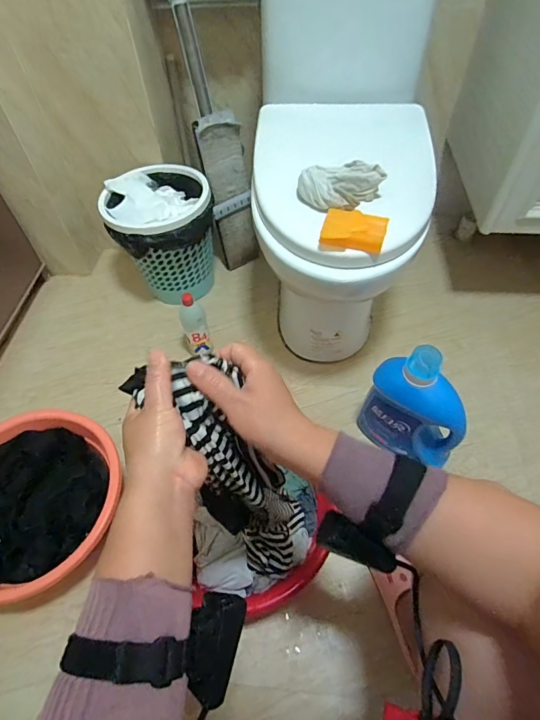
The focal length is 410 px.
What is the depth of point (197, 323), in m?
0.987
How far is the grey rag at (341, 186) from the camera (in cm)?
71.9
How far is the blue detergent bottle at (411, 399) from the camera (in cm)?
78.9
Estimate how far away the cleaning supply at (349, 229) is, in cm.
67.3
